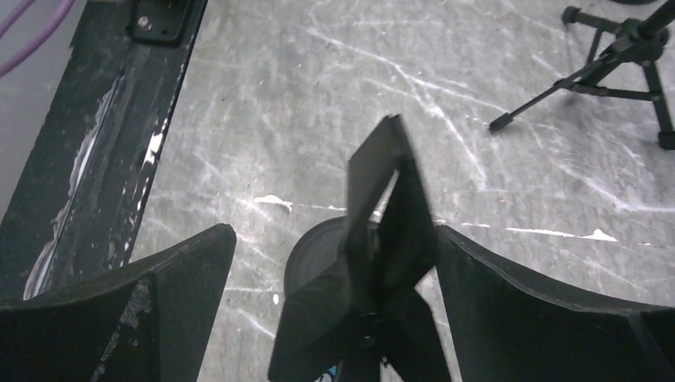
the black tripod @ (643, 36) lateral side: right
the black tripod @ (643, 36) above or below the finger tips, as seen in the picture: above
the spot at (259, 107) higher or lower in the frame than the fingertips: higher
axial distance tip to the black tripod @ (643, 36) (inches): 7.3
